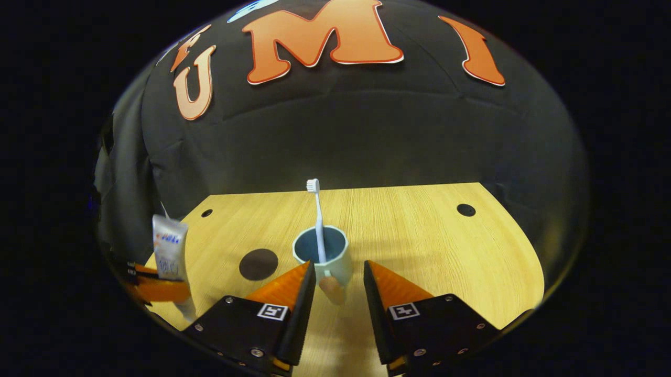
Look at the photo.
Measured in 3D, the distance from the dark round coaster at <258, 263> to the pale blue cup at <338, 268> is 19 cm.
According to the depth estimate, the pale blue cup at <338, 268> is 18 cm from the camera.
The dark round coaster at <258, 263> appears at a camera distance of 28 cm.
